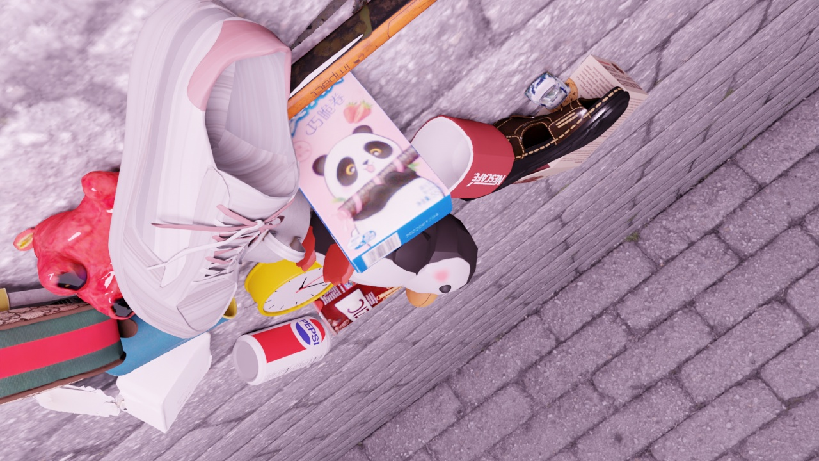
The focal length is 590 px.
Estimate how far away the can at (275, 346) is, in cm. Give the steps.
Edges: (233, 364), (330, 334)
Real size across the view ≈ 14.5 cm
Size in pixels = √((330 - 233)² + (364 - 334)²) = 102 px
Depth = focal length · real size / size in pixels = 590 · 14.5 / 102 = 83.9 cm
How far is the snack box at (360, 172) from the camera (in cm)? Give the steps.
Edges: (313, 101), (409, 241)
Real size across the view ≈ 12.9 cm
Size in pixels = √((409 - 313)² + (241 - 101)²) = 170 px
Depth = focal length · real size / size in pixels = 590 · 12.9 / 170 = 44.8 cm
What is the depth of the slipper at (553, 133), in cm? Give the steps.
Edges: (493, 191), (627, 92)
Real size across the view ≈ 21.4 cm
Size in pixels = √((627 - 493)² + (191 - 92)²) = 167 px
Depth = focal length · real size / size in pixels = 590 · 21.4 / 167 = 75.6 cm
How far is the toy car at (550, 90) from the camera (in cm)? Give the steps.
Edges: (558, 78), (535, 103)
Real size across the view ≈ 4.3 cm
Size in pixels = √((558 - 535)² + (103 - 78)²) = 34 px
Depth = focal length · real size / size in pixels = 590 · 4.3 / 34 = 74.6 cm
